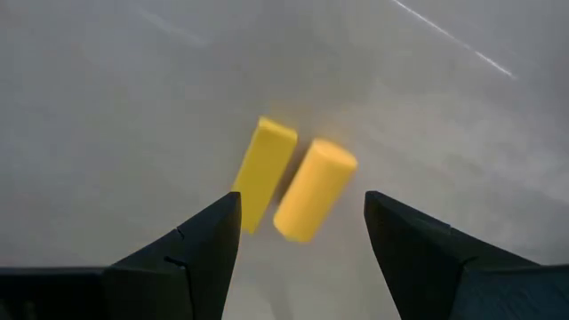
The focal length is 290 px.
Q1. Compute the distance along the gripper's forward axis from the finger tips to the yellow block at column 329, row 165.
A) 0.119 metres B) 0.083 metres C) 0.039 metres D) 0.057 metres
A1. D

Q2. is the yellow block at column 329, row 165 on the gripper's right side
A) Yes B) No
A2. A

